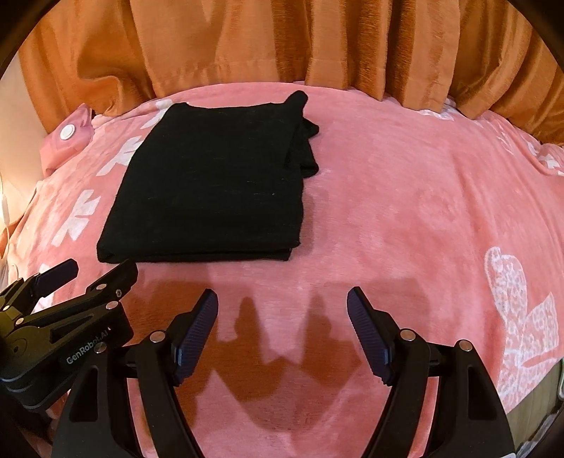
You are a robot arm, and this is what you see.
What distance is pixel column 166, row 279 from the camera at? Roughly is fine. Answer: Somewhere near 0.16 m.
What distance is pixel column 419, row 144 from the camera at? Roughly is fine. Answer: Somewhere near 0.27 m.
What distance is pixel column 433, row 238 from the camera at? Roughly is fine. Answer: Somewhere near 0.18 m.
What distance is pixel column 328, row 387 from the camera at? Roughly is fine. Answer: Somewhere near 0.12 m.
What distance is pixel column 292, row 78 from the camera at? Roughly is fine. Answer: Somewhere near 0.37 m.
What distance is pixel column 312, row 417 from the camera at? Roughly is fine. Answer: Somewhere near 0.11 m.
